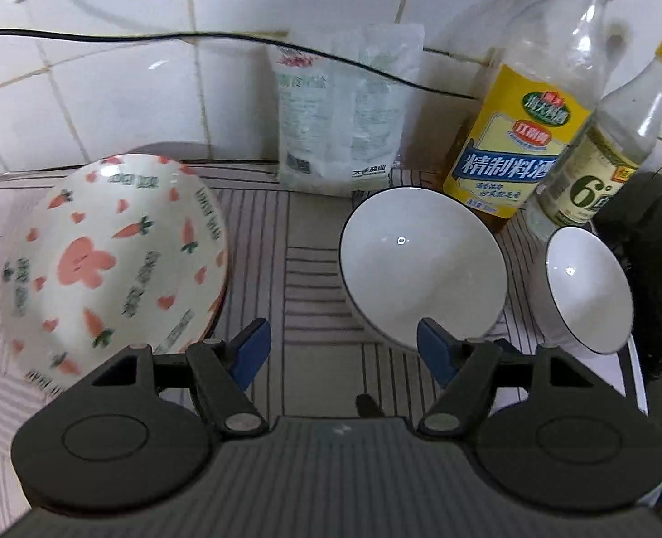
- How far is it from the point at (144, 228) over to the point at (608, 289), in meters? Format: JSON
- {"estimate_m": 0.408}
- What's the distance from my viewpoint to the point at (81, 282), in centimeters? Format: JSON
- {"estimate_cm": 20.7}
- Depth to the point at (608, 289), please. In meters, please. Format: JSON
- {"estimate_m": 0.240}
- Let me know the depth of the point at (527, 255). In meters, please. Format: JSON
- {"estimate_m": 0.290}
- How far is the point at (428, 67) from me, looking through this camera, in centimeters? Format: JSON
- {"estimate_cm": 22.3}
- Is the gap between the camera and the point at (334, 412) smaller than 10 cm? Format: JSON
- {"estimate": false}
